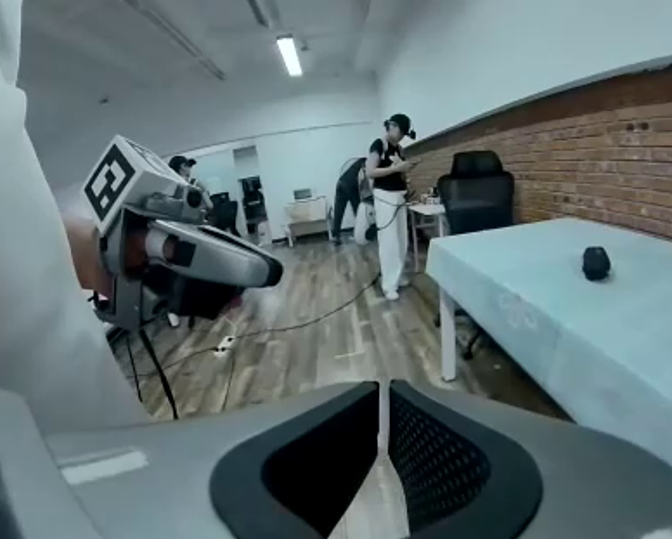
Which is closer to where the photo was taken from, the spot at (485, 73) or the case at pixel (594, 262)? the case at pixel (594, 262)
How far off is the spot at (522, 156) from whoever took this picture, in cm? about 131.9 cm
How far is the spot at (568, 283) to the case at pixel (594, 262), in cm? about 8.2 cm
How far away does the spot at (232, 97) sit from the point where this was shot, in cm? about 391.8 cm
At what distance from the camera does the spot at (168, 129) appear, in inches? about 149.0 in
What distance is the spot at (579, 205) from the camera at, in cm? about 95.2 cm
